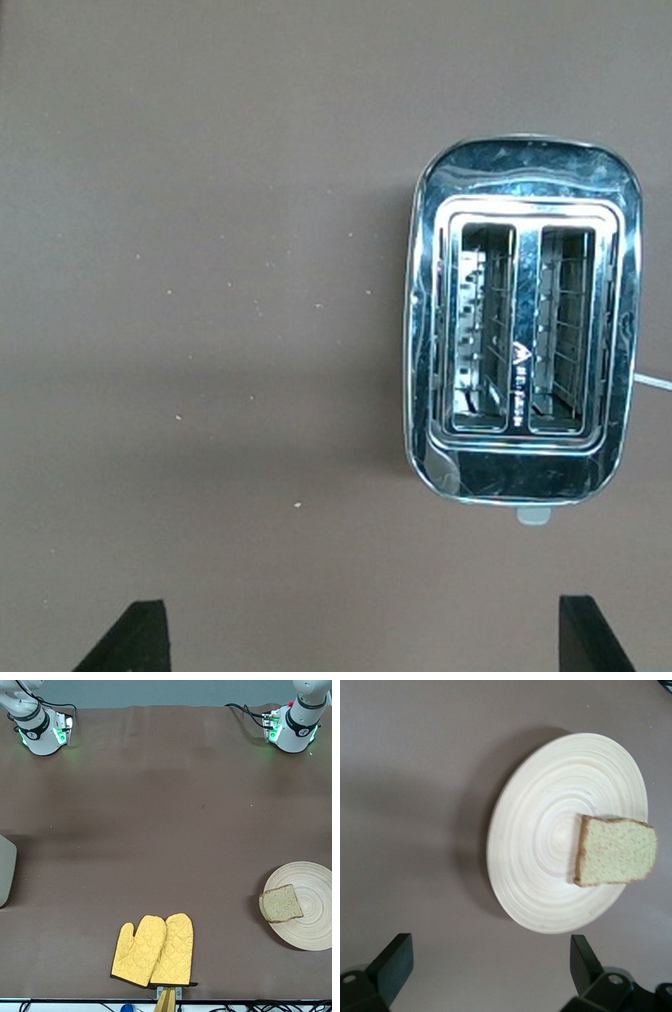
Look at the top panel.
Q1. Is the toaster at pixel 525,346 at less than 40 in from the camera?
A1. yes

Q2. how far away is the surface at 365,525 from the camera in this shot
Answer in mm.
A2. 634

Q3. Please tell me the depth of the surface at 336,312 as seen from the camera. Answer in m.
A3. 0.621

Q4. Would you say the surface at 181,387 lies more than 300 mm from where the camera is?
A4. yes

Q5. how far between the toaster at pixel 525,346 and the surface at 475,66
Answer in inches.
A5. 11.5

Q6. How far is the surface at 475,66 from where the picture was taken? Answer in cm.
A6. 58.5

